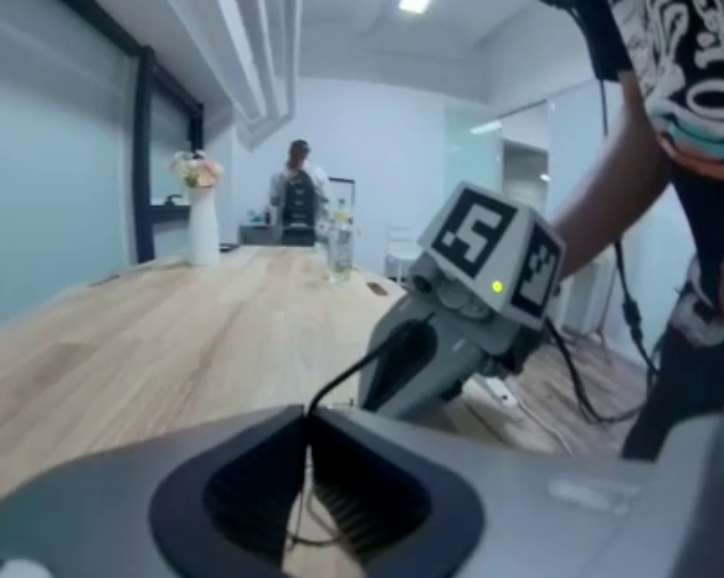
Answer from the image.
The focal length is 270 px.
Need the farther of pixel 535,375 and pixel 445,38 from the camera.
Pixel 445,38, I'd say.

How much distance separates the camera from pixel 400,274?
The camera is 3.45 metres from pixel 400,274.

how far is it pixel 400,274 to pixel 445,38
roughly 3.38 metres

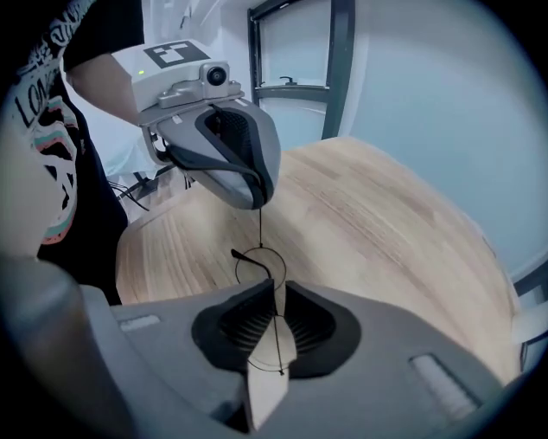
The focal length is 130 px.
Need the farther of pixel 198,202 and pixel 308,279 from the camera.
Pixel 198,202, I'd say.

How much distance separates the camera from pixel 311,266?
The camera is 0.14 metres from pixel 311,266.

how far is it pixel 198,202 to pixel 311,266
roughly 0.20 metres

